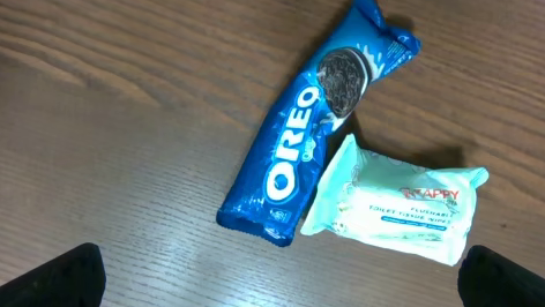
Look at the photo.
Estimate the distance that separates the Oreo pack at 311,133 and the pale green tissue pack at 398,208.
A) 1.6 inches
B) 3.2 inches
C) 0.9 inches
B

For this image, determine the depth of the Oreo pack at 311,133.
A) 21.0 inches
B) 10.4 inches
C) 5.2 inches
B

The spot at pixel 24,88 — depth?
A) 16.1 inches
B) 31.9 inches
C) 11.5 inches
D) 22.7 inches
C

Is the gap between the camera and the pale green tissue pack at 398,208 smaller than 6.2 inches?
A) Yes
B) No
B

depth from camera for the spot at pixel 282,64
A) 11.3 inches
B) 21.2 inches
A

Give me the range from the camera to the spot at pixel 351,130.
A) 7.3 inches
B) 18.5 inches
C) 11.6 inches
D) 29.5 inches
C

